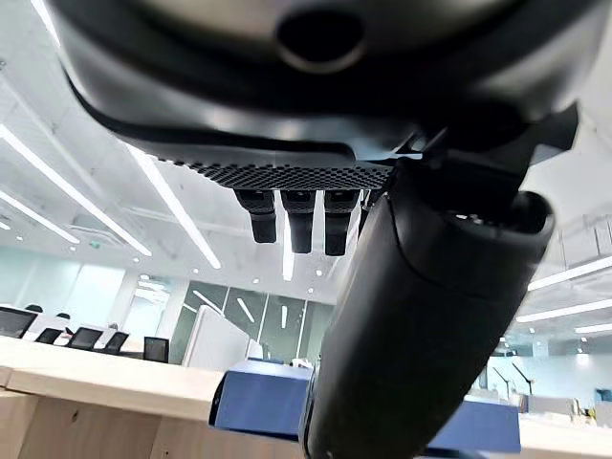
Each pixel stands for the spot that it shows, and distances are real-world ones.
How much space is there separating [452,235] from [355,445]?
2.28 inches

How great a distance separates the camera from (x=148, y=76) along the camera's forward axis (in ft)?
0.156

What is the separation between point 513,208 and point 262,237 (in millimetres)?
147

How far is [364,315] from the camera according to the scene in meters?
0.063

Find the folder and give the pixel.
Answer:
[263,402]

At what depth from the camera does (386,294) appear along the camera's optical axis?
0.059 metres

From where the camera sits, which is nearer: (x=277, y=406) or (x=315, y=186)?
(x=315, y=186)

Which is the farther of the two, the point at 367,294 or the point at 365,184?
the point at 365,184

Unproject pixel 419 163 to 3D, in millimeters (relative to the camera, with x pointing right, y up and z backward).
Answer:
(21, 16, -60)

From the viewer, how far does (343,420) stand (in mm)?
72

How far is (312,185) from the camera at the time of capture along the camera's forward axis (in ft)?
0.299

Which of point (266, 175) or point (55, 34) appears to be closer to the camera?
point (55, 34)

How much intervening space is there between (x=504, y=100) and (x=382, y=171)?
0.031m

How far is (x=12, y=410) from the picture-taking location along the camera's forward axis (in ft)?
0.740

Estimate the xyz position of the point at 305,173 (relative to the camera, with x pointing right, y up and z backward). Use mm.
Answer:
(-4, 19, -81)

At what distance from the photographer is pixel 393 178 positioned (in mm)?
63

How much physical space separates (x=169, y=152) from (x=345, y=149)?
1.48 inches

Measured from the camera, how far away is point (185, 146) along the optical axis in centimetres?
6.0
